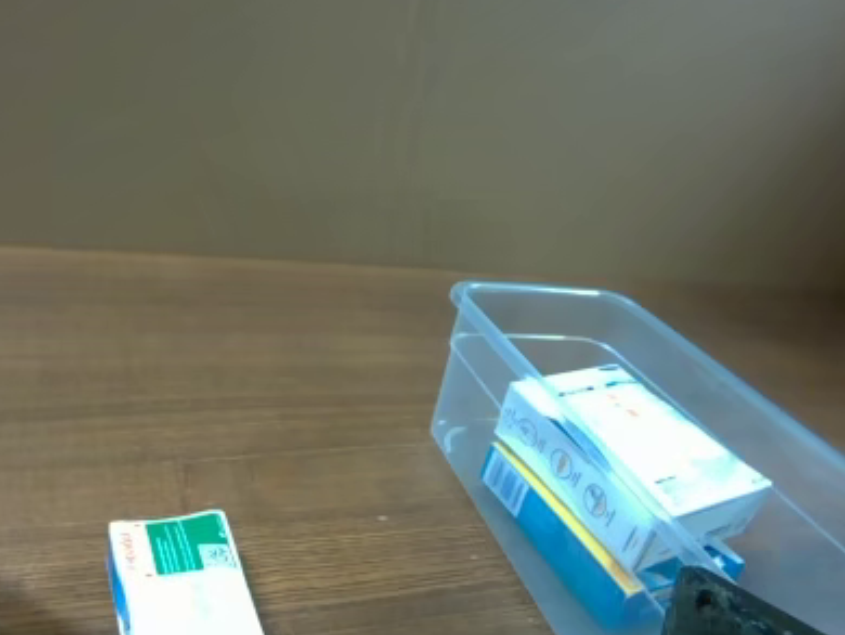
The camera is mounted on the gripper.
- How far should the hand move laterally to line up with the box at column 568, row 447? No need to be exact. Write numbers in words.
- Right: one hundred twelve millimetres.
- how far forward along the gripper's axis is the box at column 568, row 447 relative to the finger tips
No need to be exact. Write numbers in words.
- Two hundred eight millimetres.
